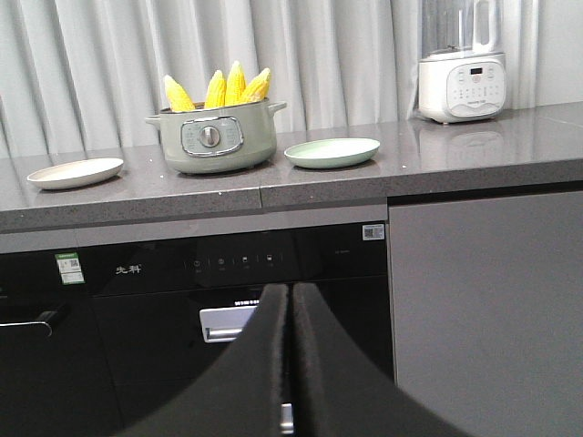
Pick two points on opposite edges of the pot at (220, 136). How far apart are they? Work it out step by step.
Physical size ≈ 23.7 cm
Edges: (161, 141), (274, 133)
Size in pixels = √((274 - 161)² + (141 - 133)²) = 113 px
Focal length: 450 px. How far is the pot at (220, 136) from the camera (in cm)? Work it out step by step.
Depth = focal length × physical size / size in pixels = 450 × 23.7 / 113 = 94.4 cm
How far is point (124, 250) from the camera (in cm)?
88.2
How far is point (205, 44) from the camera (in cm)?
134.9
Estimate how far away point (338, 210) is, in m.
0.830
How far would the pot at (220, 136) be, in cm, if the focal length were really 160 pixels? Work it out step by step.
Depth = focal length × physical size / size in pixels = 160 × 23.7 / 113 = 33.6 cm
